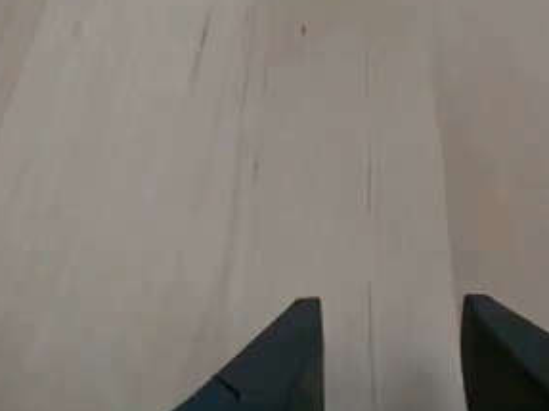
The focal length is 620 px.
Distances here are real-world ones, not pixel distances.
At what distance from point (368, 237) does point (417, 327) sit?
0.02 metres

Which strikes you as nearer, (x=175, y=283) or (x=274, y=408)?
(x=274, y=408)

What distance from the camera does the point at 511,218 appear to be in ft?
0.45

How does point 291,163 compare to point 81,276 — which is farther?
point 291,163

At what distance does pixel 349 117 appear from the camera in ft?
0.48

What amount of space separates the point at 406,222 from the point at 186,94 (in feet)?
0.18

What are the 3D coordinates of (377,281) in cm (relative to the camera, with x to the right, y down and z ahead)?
(2.1, 1.6, 12.5)

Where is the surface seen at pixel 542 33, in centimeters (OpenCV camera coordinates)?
(7.7, -4.9, 17.5)

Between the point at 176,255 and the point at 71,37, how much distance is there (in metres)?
0.06

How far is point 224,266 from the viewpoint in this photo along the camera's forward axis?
0.401ft

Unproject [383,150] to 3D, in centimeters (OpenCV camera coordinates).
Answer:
(2.5, -1.3, 14.3)

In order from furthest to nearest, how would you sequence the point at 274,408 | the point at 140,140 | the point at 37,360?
the point at 140,140
the point at 37,360
the point at 274,408

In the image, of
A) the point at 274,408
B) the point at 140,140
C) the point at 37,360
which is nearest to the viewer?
the point at 274,408

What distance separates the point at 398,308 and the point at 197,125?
58mm

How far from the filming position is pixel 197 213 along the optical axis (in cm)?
12.8

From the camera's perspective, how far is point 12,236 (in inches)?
4.70

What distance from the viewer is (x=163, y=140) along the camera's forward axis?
136mm

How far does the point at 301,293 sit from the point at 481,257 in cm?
4.1

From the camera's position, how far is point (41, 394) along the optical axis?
106mm

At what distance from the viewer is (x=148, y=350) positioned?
11.2cm

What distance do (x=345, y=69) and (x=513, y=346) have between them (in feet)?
0.30

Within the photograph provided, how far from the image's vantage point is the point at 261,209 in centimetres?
13.0

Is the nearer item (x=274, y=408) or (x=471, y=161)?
(x=274, y=408)
